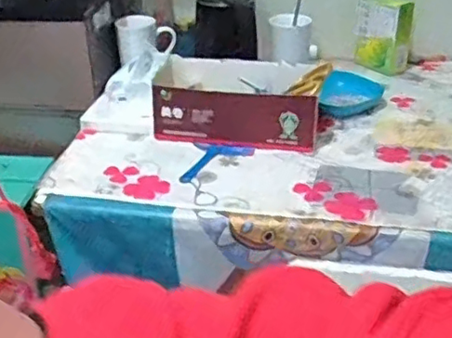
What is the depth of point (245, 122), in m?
0.959
